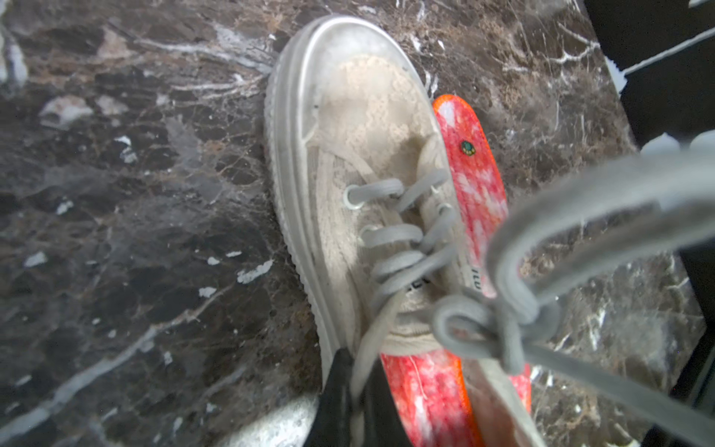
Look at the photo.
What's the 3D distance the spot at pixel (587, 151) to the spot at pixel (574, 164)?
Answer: About 0.045 metres.
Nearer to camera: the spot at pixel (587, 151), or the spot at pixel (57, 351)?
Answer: The spot at pixel (57, 351).
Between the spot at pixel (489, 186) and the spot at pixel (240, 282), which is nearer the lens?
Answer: The spot at pixel (240, 282).
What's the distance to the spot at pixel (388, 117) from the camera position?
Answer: About 0.127 metres.
